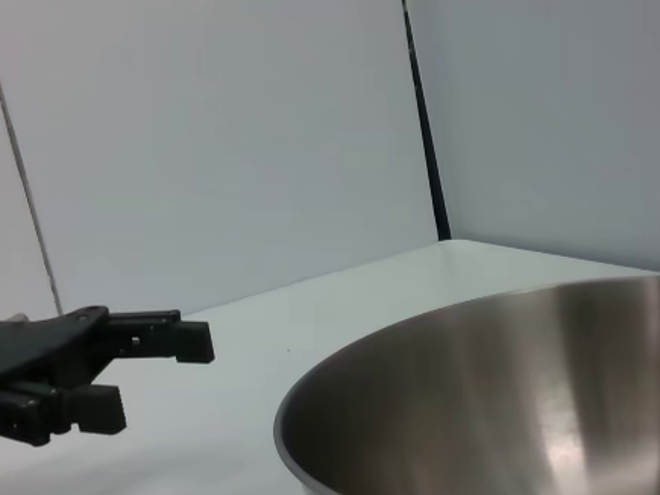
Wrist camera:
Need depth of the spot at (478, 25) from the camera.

approx. 0.867 m

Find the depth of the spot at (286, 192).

approx. 0.944 m

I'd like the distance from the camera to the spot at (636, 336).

approx. 0.405 m

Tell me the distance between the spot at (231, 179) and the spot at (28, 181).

approx. 0.191 m

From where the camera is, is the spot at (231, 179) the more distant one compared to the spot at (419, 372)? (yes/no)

yes

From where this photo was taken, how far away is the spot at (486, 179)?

approx. 0.935 m

